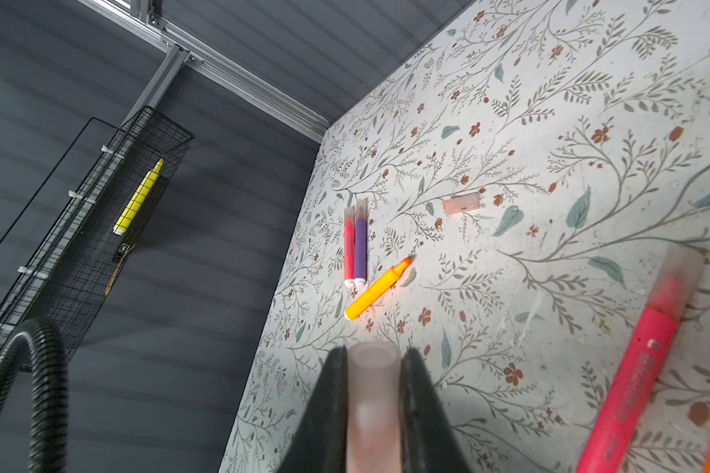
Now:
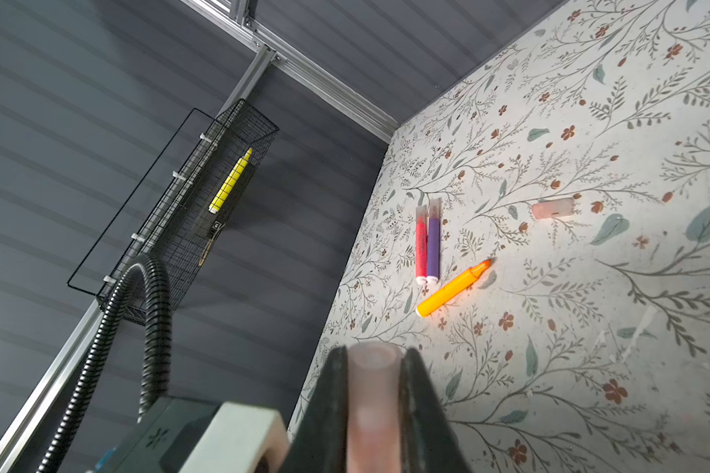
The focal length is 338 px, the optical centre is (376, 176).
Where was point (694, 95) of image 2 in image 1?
[572, 92]
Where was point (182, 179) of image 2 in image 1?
[81, 199]
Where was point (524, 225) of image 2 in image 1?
[439, 221]
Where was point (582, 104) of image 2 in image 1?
[486, 101]
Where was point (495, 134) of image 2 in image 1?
[414, 132]
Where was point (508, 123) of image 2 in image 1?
[425, 121]
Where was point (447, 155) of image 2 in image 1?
[373, 154]
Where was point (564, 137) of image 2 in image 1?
[472, 133]
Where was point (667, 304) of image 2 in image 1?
[553, 287]
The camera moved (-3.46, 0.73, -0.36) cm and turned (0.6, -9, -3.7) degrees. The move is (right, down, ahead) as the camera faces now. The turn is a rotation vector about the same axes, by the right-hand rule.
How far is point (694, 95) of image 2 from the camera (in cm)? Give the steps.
Same point in image 1: (572, 92)
Lens distortion: small
With the camera's turn undone = (572, 92) rotated by (-0.6, 9, 3.7) degrees = (656, 102)
Disparity in x = 656 − 694 = -38 px
Pixels from centre = 656 − 376 = 280 px
Depth = (focal length × move right − pixels from centre × move ahead) ÷ disparity = (338 × (-3.46) − 280 × (-0.36)) ÷ (-38) = (-1169.48 − (-100.8)) ÷ (-38) = -1068.68 ÷ (-38) = 28.1 cm
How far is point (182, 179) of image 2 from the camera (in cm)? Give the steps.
Same point in image 1: (81, 199)
Lens distortion: small
With the camera's turn undone = (81, 199) rotated by (-0.6, 9, 3.7) degrees = (163, 184)
Disparity in x = 163 − 182 = -19 px
Pixels from centre = 163 − 376 = -213 px
Depth = (focal length × move right − pixels from centre × move ahead) ÷ disparity = (338 × (-3.46) − (-213) × (-0.36)) ÷ (-19) = (-1169.48 − 76.68) ÷ (-19) = -1246.16 ÷ (-19) = 65.6 cm
